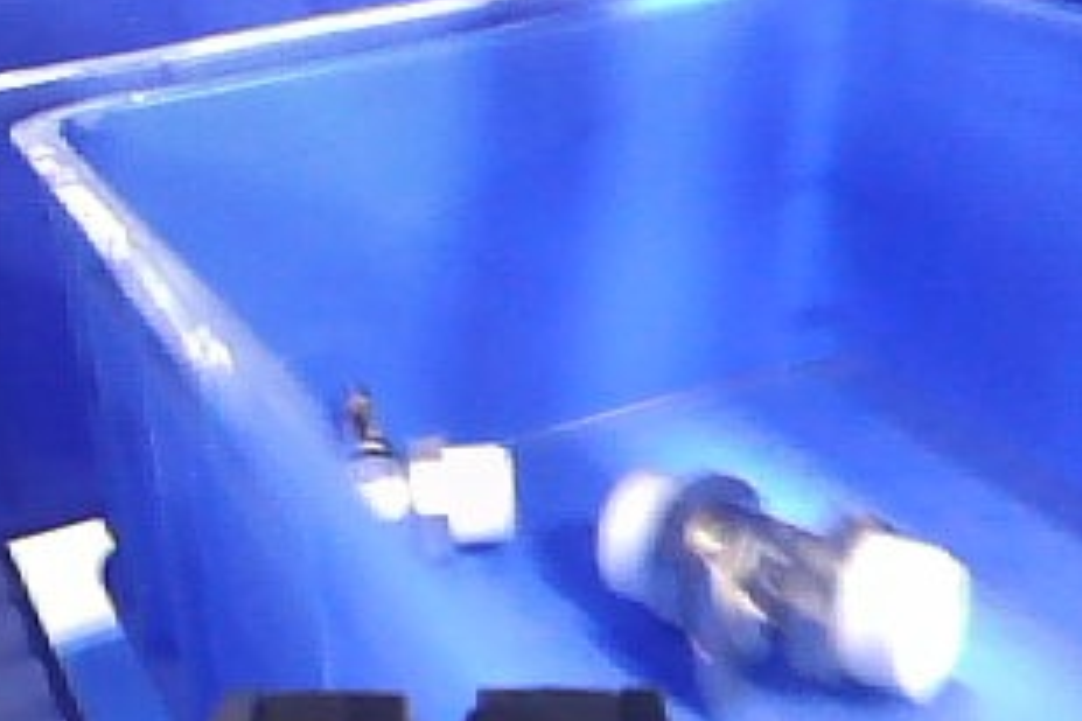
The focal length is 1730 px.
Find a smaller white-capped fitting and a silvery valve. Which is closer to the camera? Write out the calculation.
Smaller white-capped fitting: at (439, 488), depth: about 56.0 cm
Silvery valve: at (786, 579), depth: about 47.6 cm
Comparison: 47.6 < 56.0
Closer to the camera: silvery valve
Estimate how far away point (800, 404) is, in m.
0.635
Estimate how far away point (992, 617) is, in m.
0.511
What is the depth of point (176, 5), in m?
0.964
